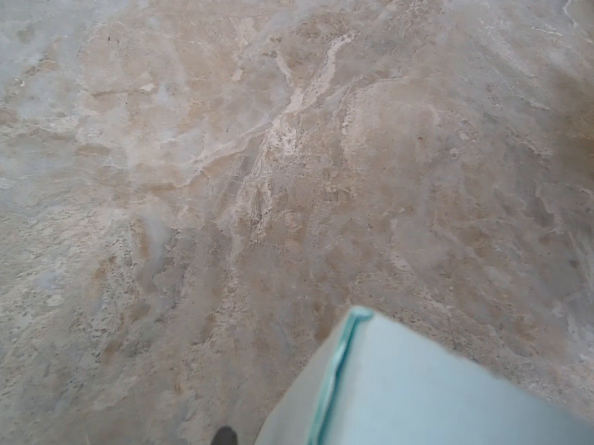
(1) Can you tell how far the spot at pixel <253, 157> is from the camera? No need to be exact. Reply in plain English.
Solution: Looks like 20 cm.
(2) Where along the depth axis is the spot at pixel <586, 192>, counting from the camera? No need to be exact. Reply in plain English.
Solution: Maybe 24 cm.
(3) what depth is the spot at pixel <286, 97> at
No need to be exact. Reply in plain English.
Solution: Close to 23 cm.
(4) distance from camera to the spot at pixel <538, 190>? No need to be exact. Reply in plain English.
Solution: That's 24 cm.
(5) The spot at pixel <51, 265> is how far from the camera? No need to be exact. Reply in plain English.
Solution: 15 cm, roughly.
